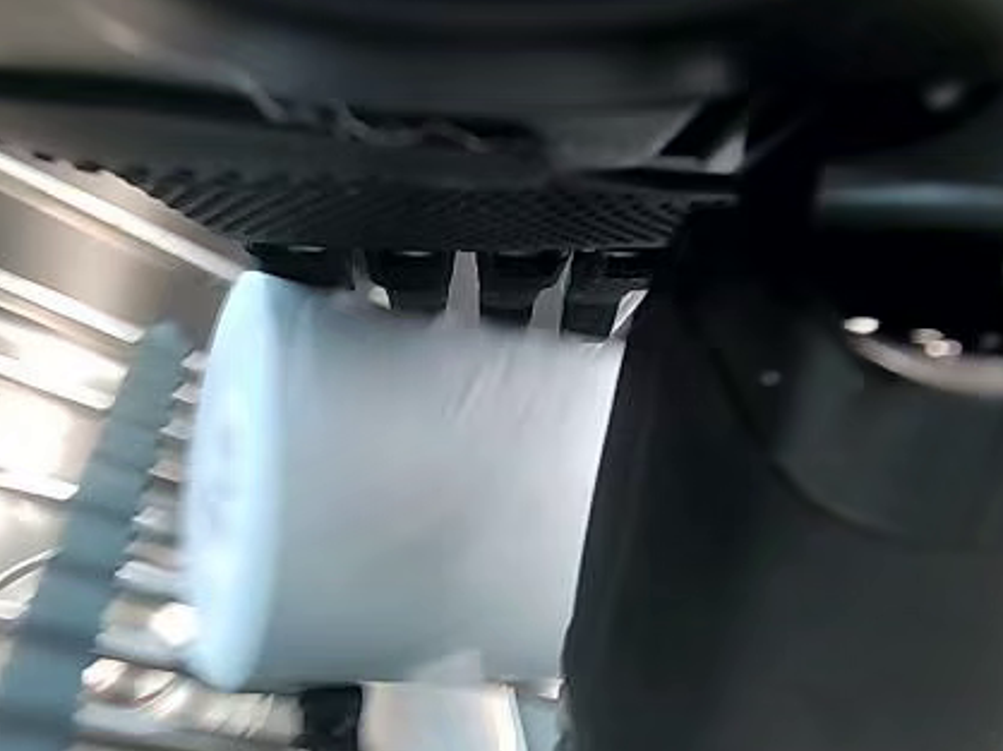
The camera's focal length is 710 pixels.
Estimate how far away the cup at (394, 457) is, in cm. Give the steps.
True size ≈ 5.8 cm
Endpoints: (353, 683), (420, 320)
Size in the image = √((420 - 353)² + (683 - 320)²) = 369 px
Depth = focal length · true size / size in the image = 710 · 5.8 / 369 = 11.2 cm
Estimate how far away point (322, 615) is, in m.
0.111
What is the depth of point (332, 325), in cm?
11.5
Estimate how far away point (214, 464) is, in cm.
13.5
